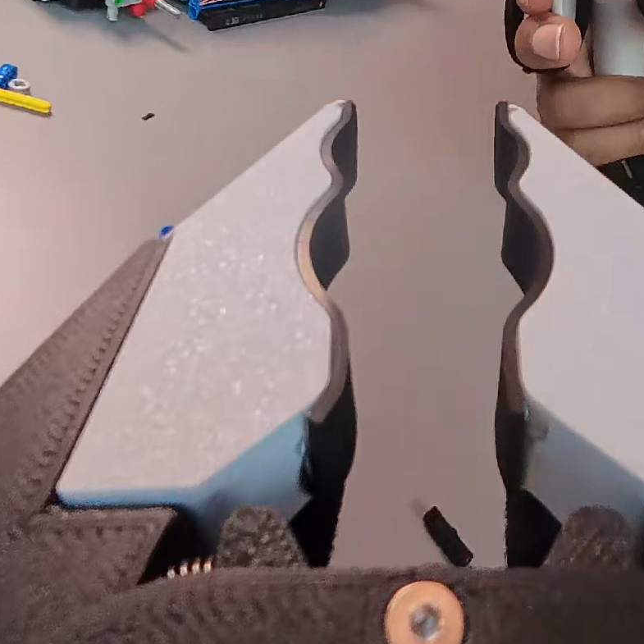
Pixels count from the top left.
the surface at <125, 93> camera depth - 29.4 centimetres
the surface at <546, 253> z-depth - 9.0 centimetres
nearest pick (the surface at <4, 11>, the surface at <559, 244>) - The surface at <559, 244>
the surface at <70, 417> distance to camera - 7.9 centimetres
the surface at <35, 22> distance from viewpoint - 31.5 centimetres
